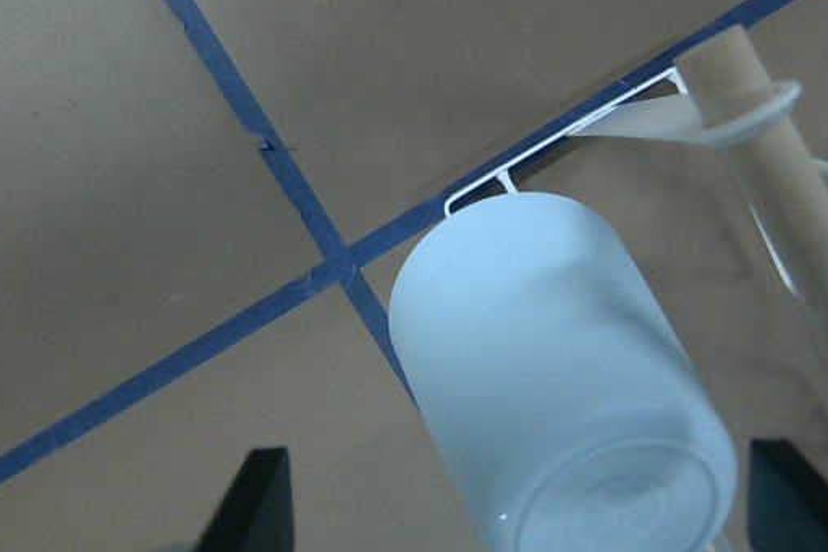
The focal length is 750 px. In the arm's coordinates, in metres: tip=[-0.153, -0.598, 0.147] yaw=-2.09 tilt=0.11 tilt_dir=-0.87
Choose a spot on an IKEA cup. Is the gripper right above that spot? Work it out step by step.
IKEA cup: at (579, 436)
Spot straight below the gripper: (515, 462)
Offset right in the picture: about 0.012 m
Offset up in the picture: about 0.010 m
Picture right, in the arm's axes = (cos(yaw), sin(yaw)) = (cos(-2.09), sin(-2.09)) = (-0.496, -0.868)
Picture up, in the arm's axes = (-sin(yaw), cos(yaw)) = (0.868, -0.496)
Move = offset right * picture right + offset up * picture up = 0.012 * (-0.496, -0.868) + 0.010 * (0.868, -0.496) = (0.003, -0.015) m
Goal = tip + move = (-0.153, -0.598) + (0.003, -0.015) = (-0.150, -0.613) m
Distance to move = sqrt(0.003^2 + (-0.015)^2) = 0.015 m
Lined up (within 0.02 m)? 0.015 < 0.02, so yes
